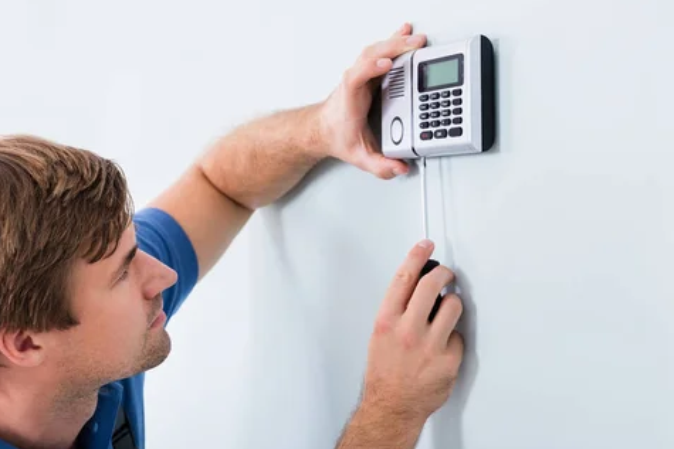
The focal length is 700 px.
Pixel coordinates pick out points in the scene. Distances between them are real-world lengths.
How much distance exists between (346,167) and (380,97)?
4.3 inches

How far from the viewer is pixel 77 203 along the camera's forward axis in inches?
31.9

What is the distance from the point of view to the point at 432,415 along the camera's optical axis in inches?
33.5

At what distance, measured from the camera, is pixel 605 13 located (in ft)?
2.24

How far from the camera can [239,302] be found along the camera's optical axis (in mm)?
1075

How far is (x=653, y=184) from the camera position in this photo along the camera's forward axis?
668 mm

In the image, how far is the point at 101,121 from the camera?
4.10 ft

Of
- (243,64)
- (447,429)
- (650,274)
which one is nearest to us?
(650,274)

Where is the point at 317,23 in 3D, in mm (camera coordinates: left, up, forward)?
(26, 265, 925)

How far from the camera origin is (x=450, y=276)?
0.80 metres

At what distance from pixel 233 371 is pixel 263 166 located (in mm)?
340

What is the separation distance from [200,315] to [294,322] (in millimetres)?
219

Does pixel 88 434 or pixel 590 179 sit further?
pixel 88 434

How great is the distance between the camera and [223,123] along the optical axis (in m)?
1.06

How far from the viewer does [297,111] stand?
93 centimetres

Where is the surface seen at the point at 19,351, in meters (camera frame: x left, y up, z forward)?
(0.38, -0.15, 0.82)

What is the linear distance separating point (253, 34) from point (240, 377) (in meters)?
0.52

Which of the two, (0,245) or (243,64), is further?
(243,64)

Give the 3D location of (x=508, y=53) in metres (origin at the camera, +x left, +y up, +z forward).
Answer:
(-0.18, 0.18, 0.75)

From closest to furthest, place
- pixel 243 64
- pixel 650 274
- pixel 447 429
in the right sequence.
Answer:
pixel 650 274, pixel 447 429, pixel 243 64

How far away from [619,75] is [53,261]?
2.08 ft

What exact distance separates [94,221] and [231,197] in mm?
273

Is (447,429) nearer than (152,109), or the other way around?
(447,429)
